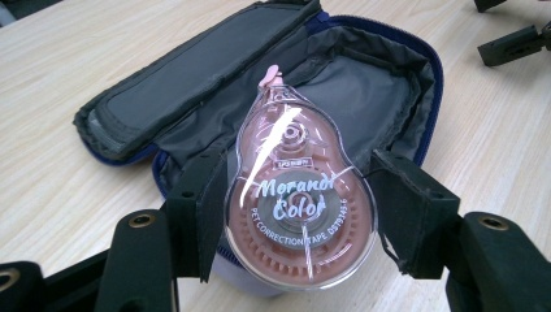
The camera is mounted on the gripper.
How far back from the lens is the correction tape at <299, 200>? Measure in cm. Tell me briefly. Roughly 7.9 cm from the viewpoint.
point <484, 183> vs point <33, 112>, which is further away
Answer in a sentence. Point <33, 112>, it's more distant.
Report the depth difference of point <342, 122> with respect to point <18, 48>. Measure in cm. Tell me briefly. Close to -7.6 cm.
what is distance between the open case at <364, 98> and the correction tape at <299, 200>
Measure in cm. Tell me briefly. Around 17.8 cm.
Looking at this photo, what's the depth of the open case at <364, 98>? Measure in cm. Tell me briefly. About 23.2 cm.
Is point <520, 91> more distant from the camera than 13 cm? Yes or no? Yes.
